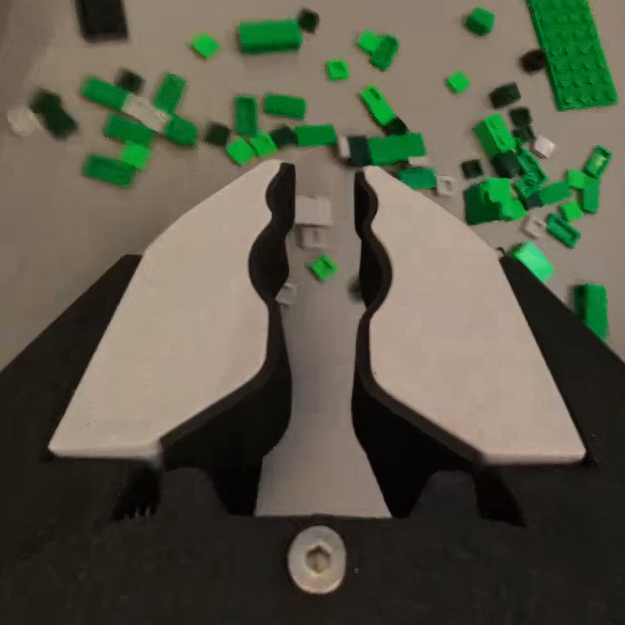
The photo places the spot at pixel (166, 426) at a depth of 3 inches.
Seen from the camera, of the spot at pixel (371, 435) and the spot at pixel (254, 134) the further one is the spot at pixel (254, 134).
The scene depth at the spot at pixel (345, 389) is 8 inches.
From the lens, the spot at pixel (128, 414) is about 3 inches away.
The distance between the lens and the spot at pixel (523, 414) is 3 inches.
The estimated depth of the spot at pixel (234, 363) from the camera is 3 inches.
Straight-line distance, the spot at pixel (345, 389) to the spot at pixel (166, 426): 5 inches.
